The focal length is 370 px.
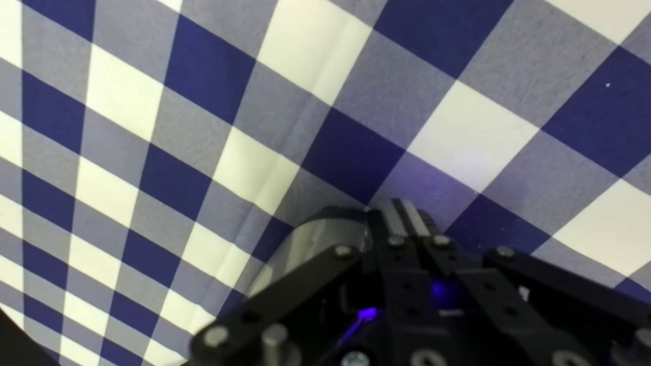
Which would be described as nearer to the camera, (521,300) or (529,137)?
(521,300)

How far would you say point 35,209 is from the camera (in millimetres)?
292

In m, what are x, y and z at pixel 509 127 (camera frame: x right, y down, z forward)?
(0.085, -0.028, 0.174)

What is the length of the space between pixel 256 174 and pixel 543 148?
15.2 centimetres

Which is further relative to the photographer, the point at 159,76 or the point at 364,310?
the point at 159,76

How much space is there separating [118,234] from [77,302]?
0.12 metres

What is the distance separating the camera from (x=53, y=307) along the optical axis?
1.186 feet

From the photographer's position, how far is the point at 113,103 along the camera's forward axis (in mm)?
224

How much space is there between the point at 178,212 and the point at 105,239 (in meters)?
0.08

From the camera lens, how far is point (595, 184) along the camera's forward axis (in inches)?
6.99

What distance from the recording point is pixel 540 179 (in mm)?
183

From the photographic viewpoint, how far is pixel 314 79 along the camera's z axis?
18.6 centimetres

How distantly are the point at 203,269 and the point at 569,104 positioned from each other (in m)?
0.25

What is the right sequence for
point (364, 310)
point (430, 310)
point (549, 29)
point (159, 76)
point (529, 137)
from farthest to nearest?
point (159, 76)
point (529, 137)
point (549, 29)
point (364, 310)
point (430, 310)

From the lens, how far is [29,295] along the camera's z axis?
1.189 ft

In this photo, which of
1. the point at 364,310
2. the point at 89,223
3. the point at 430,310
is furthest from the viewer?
the point at 89,223

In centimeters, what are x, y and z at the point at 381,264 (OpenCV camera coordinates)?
(1.7, 2.4, 11.6)

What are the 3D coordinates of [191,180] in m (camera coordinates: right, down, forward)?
(-0.087, -0.004, 0.238)

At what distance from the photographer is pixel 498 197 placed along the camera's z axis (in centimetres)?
19.3

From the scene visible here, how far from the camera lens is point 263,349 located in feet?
0.28

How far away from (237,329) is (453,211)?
0.15m

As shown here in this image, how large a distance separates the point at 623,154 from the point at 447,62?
0.09 meters

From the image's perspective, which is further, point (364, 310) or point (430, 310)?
point (364, 310)
